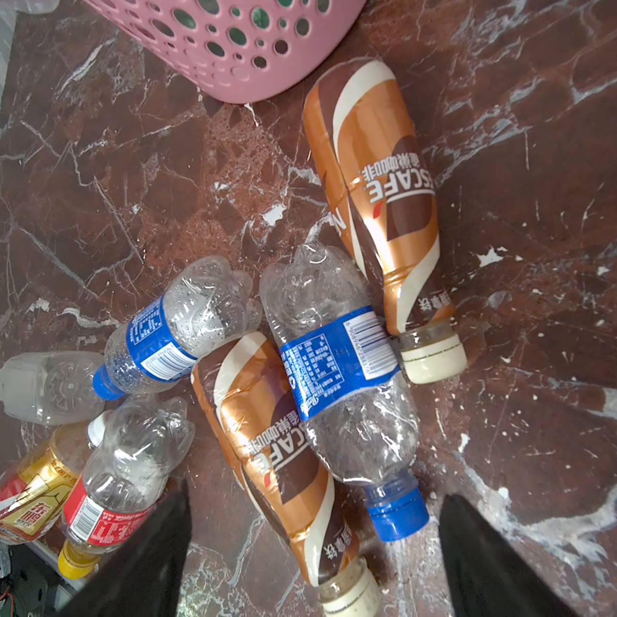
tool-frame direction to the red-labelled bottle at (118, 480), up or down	down
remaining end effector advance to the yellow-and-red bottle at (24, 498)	13.4 cm
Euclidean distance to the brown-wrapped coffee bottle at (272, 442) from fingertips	10.1 cm
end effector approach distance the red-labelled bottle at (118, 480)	10.9 cm
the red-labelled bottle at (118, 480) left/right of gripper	left
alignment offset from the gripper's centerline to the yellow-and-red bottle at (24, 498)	23.6 cm to the left; 17.4 cm down
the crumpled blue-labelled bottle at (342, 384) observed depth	19.3 cm
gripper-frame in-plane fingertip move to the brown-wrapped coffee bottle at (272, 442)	1.9 cm to the left; 5.9 cm down
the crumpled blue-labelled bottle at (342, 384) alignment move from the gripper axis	2.0 cm to the right; 3.3 cm down
